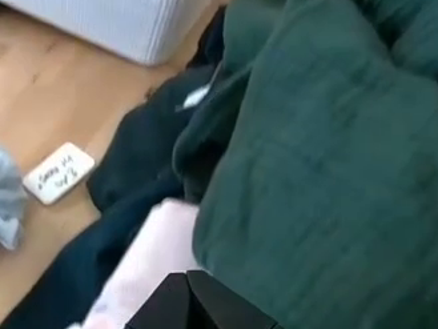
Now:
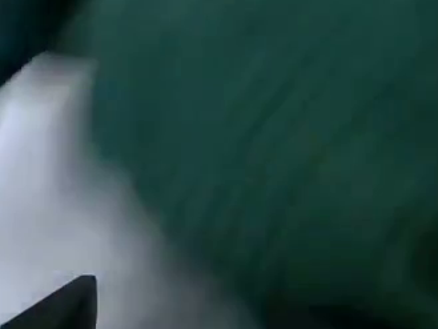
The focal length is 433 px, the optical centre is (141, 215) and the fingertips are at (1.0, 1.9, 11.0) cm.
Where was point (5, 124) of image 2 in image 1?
[161, 218]
